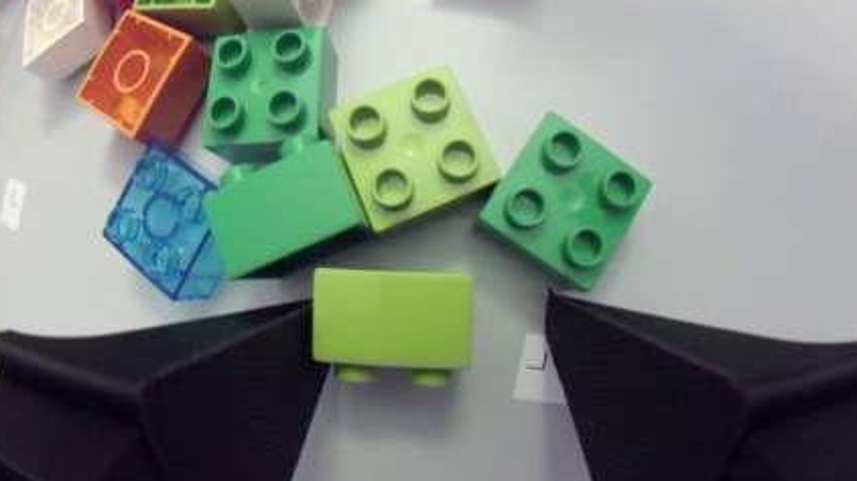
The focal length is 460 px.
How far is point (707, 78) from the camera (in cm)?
13.0
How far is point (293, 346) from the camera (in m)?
0.080
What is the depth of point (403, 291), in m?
0.084
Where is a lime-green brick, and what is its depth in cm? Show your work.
Position in the image: (394, 321)
Edge pixels: (310, 324), (469, 329)
Span in the image = sqrt((469 - 310)^2 + (329 - 324)^2) = 159 px
Actual span: about 3.0 cm
Depth = focal length * actual span / span in the image = 460 * 3.0 / 159 = 8.7 cm
